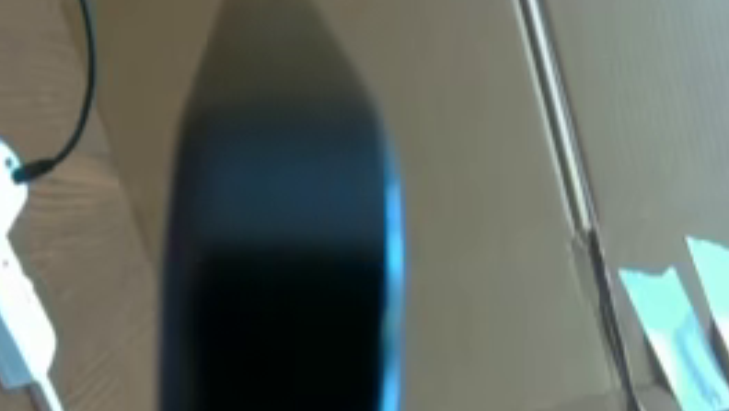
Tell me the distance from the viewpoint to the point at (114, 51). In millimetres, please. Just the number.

931

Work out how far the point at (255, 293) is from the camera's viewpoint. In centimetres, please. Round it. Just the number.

5

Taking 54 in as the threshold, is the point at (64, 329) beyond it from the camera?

No

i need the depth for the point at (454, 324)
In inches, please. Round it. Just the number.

38

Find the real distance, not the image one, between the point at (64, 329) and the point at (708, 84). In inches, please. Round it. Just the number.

26

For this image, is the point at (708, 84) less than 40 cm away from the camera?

No

